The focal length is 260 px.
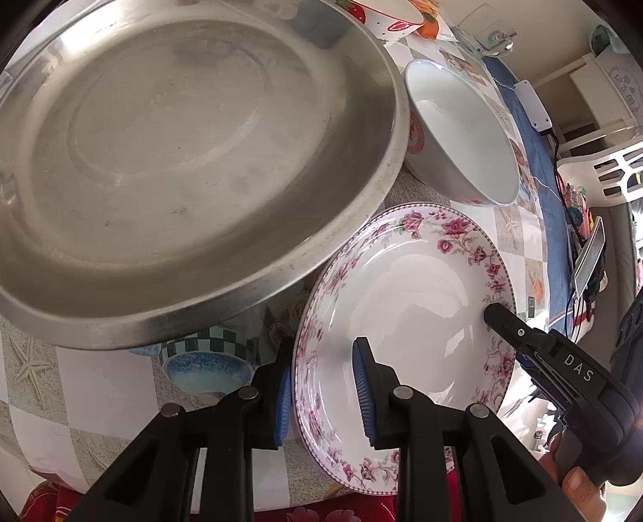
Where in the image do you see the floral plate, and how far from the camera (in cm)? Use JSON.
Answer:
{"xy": [407, 309], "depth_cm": 14.3}

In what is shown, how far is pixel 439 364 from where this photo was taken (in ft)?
0.49

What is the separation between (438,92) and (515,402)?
32.1cm

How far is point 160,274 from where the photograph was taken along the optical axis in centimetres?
7.5

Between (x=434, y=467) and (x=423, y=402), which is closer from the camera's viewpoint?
(x=434, y=467)

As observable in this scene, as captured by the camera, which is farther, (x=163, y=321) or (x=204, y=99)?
(x=204, y=99)

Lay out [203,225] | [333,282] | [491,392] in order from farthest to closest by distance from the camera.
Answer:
[491,392] → [333,282] → [203,225]

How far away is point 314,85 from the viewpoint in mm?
118

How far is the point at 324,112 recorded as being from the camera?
11.8 cm

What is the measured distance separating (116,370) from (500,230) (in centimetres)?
30.5

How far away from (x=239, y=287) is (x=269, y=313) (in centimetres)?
6.2

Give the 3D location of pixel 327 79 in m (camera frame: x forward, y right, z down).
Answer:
(0.119, 0.003, -0.103)

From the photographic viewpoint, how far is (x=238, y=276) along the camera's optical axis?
0.206 feet

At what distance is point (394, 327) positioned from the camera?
0.454 ft

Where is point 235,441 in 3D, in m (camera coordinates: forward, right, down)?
(0.053, -0.023, 0.047)

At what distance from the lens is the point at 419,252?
14.9cm

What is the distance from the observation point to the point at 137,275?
7.3 centimetres

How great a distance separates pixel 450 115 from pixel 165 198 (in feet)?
0.68
